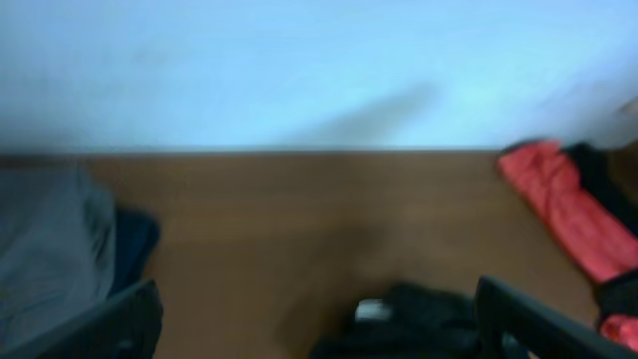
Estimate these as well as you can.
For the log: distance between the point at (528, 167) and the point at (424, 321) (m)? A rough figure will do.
The distance is about 0.48 m.
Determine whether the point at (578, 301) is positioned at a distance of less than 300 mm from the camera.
No.
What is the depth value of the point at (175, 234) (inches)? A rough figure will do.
That's 17 in.
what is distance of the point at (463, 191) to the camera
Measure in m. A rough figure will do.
That's 0.61 m.
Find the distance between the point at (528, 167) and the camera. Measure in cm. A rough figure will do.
Looks like 67 cm.
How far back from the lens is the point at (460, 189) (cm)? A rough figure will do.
It's 61 cm away.
